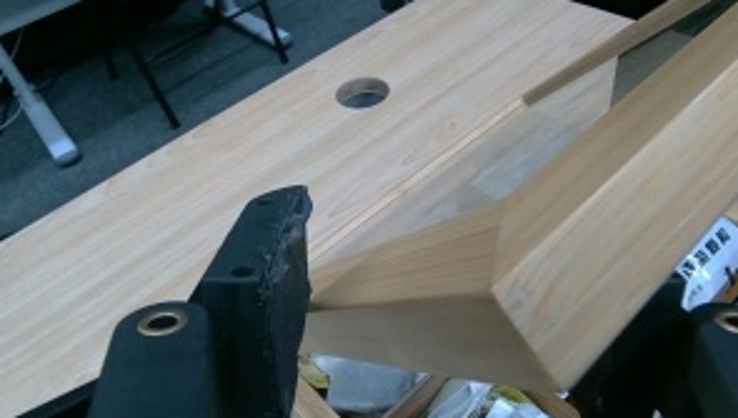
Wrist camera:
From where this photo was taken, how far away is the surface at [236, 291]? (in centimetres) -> The camera is 8.0 cm from the surface at [236, 291].
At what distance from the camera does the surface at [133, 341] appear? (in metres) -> I'd estimate 0.070 m.
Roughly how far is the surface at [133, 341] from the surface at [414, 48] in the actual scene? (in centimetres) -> ~52.1 cm
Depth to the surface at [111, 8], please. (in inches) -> It's 63.8 in away.
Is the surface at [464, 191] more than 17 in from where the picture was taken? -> No
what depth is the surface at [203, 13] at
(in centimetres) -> 219.3 cm or so.
